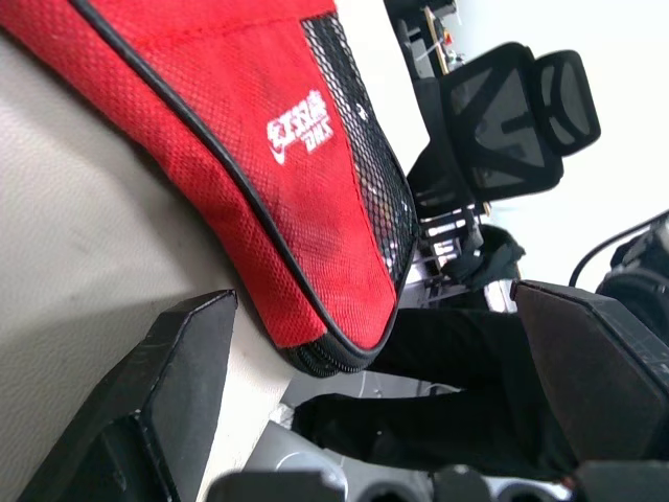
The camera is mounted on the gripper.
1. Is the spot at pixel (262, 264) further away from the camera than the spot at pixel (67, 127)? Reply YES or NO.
YES
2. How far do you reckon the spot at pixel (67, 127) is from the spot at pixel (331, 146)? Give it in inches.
3.4 inches
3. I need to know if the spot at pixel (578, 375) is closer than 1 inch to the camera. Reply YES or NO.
NO
